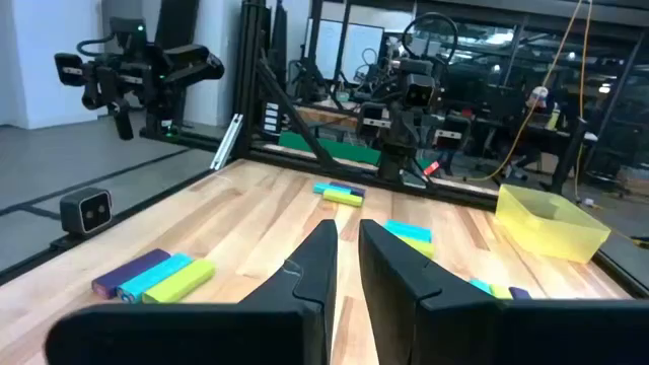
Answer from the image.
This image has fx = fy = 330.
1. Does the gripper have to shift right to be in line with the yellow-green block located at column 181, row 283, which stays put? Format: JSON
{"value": false}
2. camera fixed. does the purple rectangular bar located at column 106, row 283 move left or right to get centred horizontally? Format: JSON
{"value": "right"}
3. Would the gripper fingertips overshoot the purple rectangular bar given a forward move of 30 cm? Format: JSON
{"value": true}
